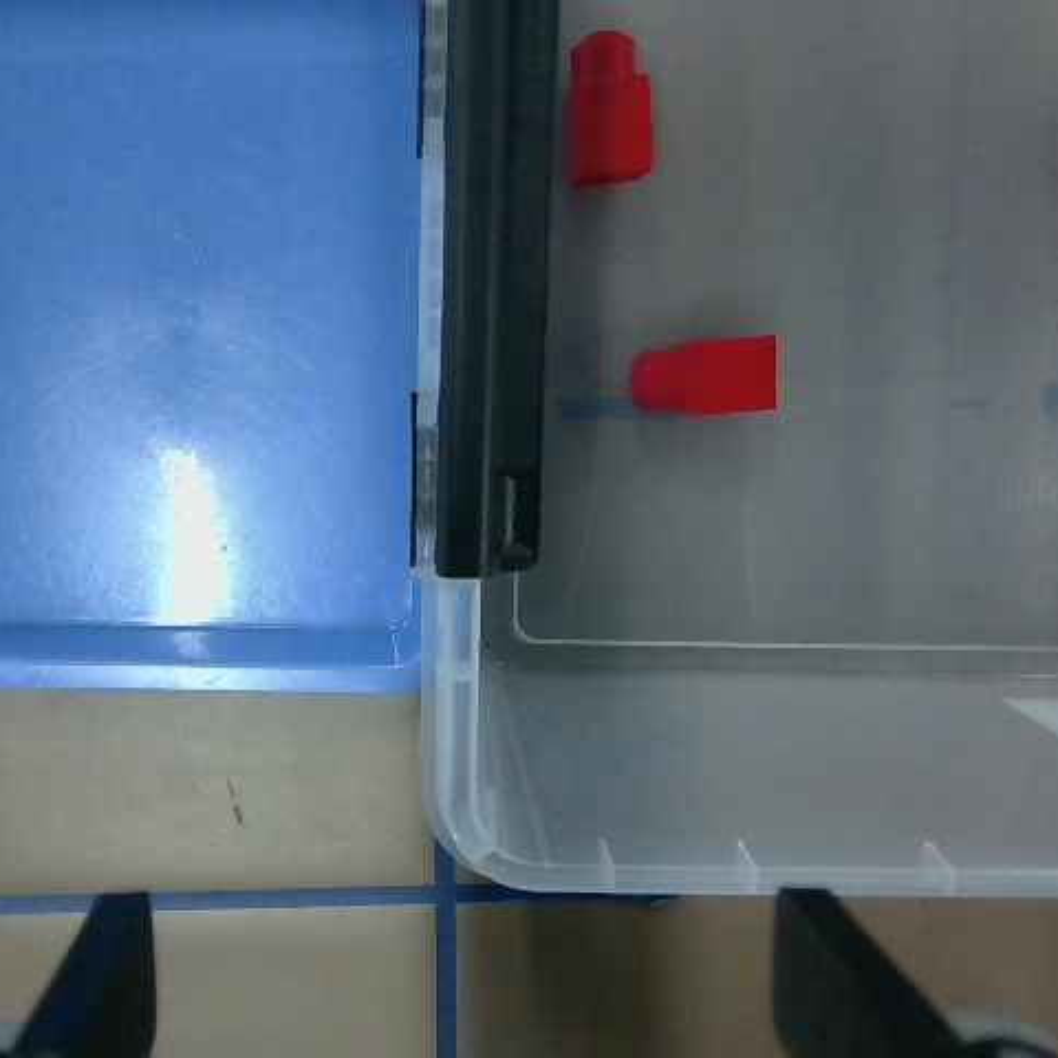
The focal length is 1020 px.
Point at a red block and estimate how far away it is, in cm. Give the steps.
Position in the image: (721, 375)
Edges: (630, 383), (777, 372)
Apparent size = √((777 − 630)² + (383 − 372)²) = 147 px
Actual size ≈ 6.0 cm
Depth = focal length × actual size ÷ apparent size = 1020 × 6.0 ÷ 147 = 41.6 cm
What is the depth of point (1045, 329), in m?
0.460
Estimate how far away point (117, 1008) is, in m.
0.125
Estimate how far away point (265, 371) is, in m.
0.468
